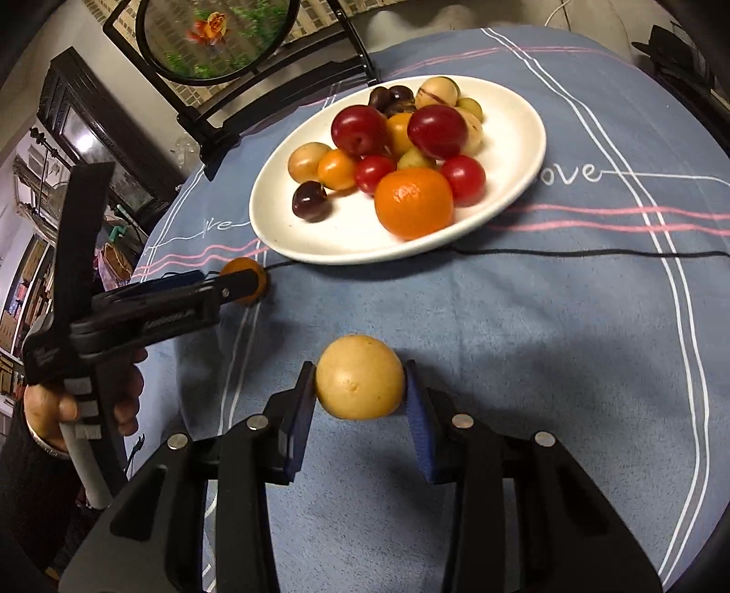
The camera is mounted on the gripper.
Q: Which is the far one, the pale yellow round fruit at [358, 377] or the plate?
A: the plate
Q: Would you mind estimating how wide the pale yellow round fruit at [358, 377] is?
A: 3.6 centimetres
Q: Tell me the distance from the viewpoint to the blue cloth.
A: 12.1 centimetres
